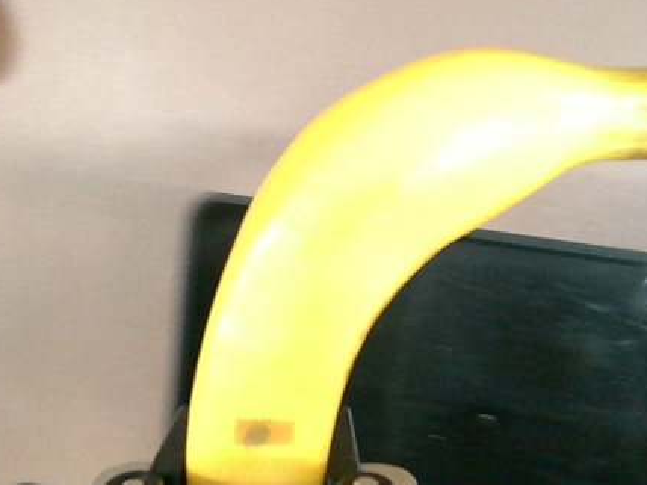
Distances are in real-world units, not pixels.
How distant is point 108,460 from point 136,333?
0.304ft

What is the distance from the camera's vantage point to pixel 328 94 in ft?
1.108

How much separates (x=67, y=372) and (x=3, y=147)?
0.153m

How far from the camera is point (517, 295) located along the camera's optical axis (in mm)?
337

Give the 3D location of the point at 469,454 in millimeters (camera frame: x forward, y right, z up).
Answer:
(353, 87, -126)

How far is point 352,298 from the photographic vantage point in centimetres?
11.7

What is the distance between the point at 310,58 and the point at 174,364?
208 mm

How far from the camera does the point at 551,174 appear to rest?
0.394 feet

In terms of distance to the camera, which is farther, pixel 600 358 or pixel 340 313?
pixel 600 358

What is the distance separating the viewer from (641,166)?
0.322 m

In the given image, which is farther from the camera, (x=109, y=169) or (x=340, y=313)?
(x=109, y=169)

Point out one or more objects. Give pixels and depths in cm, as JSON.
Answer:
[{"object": "banana", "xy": [371, 262], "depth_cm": 11.5}, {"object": "black box", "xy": [597, 367], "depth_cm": 33.7}]

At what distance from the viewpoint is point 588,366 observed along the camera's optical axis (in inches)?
13.28

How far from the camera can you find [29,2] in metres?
0.352

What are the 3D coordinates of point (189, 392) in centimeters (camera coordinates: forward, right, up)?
(37.0, -8.5, -9.5)

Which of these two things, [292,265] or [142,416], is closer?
[292,265]

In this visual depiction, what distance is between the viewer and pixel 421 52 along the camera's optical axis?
329 mm

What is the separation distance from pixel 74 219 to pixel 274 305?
11.60 inches
